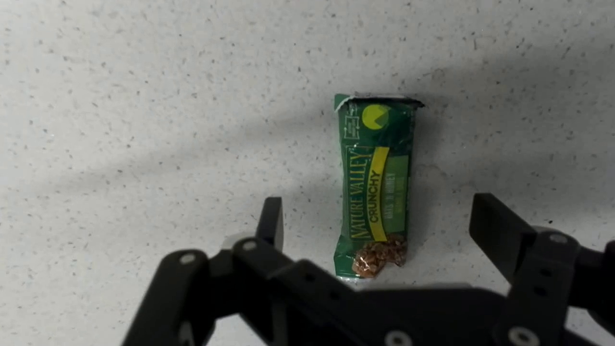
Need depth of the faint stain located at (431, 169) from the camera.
0.228 m
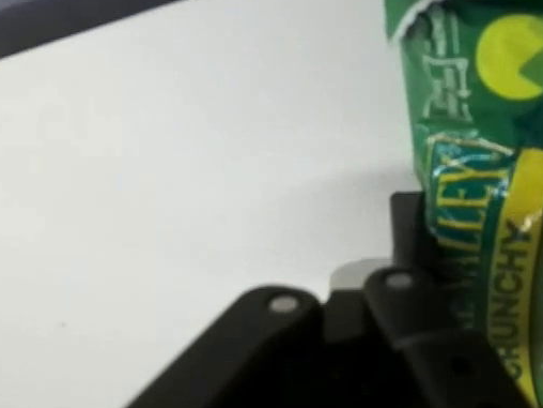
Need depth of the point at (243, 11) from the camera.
0.149 m
